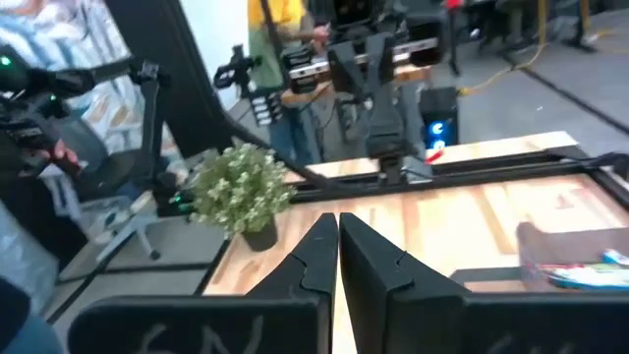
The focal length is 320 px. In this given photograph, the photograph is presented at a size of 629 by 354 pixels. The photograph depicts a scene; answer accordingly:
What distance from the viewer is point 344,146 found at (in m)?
2.819

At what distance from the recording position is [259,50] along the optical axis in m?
1.925

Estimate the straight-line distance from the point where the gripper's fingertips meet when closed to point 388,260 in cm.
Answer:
3.8

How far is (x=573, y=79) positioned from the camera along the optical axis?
2.902 m

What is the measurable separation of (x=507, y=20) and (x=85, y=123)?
4.529 m

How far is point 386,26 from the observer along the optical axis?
0.345 metres

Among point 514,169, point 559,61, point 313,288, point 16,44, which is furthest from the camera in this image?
point 559,61

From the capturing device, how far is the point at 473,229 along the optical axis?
56.4 cm

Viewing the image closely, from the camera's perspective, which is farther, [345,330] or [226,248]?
[226,248]

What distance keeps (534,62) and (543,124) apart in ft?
5.323

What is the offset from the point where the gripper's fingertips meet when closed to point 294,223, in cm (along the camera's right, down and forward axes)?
(-5.1, 9.0, 59.9)

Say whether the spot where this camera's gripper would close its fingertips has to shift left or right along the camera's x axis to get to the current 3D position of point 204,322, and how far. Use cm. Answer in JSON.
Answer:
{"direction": "left", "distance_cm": 2.2}

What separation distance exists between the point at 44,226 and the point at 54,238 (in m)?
0.118

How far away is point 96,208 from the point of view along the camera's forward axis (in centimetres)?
204.4

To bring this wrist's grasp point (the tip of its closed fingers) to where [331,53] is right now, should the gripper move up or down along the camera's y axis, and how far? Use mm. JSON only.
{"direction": "up", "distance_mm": 150}

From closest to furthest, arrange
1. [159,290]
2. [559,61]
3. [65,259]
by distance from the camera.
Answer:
1. [159,290]
2. [65,259]
3. [559,61]

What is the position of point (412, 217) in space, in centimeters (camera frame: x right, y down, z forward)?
(19.7, 8.6, 63.2)

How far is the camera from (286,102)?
5.684 ft

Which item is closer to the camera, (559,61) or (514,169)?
(514,169)

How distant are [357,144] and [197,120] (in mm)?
1677

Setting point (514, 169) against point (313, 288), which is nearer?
point (313, 288)

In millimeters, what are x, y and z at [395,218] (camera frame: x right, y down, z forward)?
(166, 89, 642)

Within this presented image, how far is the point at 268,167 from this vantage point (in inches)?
22.87

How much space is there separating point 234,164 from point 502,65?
13.442ft

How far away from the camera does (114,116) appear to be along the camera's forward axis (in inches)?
96.45

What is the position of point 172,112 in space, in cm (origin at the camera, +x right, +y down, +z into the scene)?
(-141.4, -62.4, 322.0)

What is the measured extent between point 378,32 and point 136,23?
3194 millimetres
